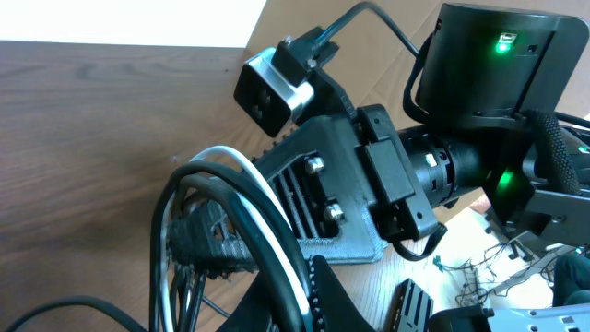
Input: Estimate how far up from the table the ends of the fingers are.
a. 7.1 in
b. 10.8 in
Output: b.
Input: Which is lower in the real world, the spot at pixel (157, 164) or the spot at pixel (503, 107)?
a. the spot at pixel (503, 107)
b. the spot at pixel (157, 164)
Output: b.
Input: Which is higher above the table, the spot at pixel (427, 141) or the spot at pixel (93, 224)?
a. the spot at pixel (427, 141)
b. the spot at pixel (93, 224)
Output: a.
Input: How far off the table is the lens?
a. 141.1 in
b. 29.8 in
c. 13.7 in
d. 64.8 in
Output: c.
